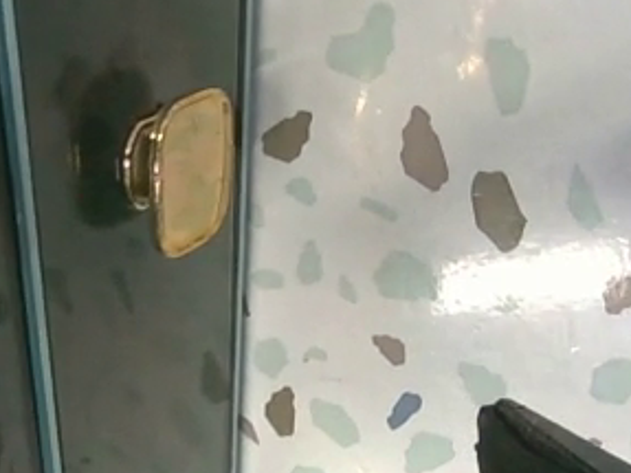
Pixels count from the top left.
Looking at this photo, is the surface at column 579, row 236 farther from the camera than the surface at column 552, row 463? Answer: yes
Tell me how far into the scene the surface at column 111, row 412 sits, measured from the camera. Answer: 8.7 inches
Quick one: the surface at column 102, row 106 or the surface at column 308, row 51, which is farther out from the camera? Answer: the surface at column 308, row 51
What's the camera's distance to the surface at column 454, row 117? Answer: 8.3 inches
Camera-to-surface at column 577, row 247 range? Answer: 8.1 inches
